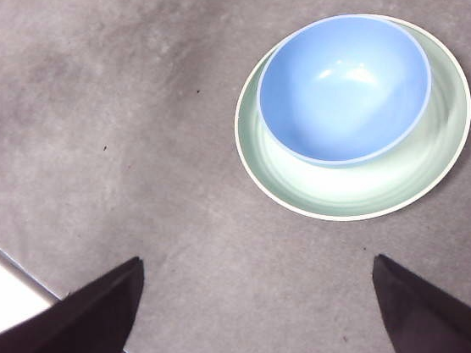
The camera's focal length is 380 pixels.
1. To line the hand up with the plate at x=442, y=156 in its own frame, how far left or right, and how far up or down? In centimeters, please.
To line the gripper up with the plate at x=442, y=156 in its own frame, it should move 14.8 cm to the right and 2.4 cm down.
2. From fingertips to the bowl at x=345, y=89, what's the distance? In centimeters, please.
28.5 cm from the fingertips.
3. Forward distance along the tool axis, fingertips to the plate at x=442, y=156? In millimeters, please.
About 189 mm.
